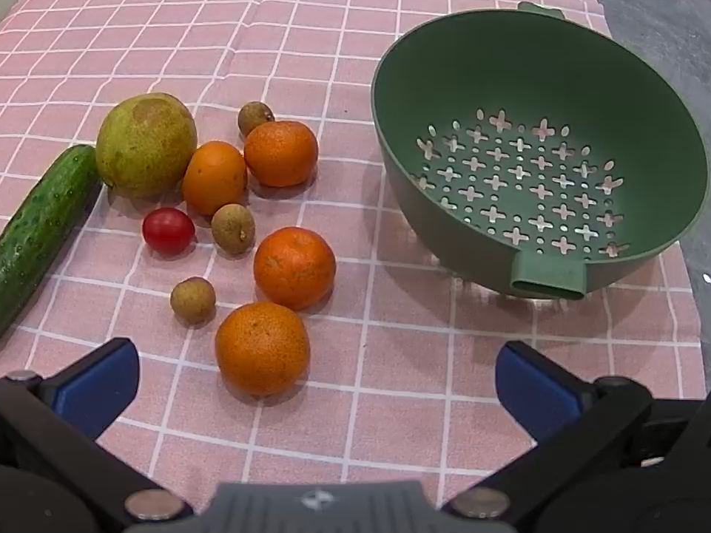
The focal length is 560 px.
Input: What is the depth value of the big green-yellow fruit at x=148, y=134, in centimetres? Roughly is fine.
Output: Estimated at 31 centimetres.
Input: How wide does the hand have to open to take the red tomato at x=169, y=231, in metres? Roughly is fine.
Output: Something like 0.03 metres.
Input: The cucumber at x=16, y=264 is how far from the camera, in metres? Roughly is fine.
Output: About 0.29 metres.
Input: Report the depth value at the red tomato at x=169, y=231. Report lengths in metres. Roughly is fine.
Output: Around 0.31 metres.
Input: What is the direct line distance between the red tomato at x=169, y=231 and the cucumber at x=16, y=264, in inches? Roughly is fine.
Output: Somewhere around 4 inches.
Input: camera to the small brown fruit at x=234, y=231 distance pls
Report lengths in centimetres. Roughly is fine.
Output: Roughly 31 centimetres from the viewpoint.
